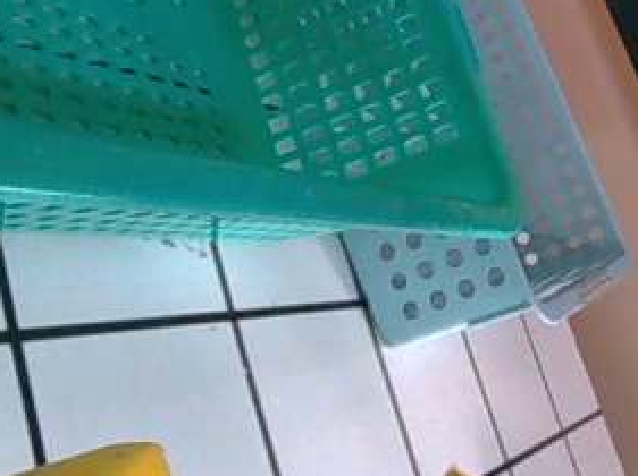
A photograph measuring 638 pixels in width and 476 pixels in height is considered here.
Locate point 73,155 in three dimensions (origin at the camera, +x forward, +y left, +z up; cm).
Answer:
(16.3, 4.3, 1.5)

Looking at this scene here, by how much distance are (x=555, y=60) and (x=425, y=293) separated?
16.43 inches

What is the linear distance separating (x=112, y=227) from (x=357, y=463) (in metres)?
0.162

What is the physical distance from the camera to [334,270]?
16.88 inches

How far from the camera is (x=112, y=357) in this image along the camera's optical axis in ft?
0.984

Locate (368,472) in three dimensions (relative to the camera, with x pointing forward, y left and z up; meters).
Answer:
(0.392, -0.022, -0.100)

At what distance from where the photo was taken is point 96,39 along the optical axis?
0.344 m

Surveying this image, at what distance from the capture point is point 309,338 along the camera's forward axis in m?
0.393

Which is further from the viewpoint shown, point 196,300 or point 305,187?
point 196,300

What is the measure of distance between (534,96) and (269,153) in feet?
0.827

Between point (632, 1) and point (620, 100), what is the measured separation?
0.086 meters

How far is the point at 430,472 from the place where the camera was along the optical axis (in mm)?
432

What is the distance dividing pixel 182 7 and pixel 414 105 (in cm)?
11.2

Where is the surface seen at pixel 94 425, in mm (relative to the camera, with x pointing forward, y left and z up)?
(285, 67, -56)

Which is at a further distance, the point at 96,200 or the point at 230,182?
the point at 230,182

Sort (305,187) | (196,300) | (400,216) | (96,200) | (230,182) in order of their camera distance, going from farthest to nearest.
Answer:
(196,300)
(400,216)
(305,187)
(230,182)
(96,200)

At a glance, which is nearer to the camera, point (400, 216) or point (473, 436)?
point (400, 216)

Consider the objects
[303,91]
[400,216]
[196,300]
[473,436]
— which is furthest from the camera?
[473,436]

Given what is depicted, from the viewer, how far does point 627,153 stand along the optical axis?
0.726 m

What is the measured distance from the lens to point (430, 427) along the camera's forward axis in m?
0.447

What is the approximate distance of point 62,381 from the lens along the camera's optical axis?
281 millimetres

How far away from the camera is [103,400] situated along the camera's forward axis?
0.955 ft

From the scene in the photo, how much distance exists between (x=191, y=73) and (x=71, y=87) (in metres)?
0.072
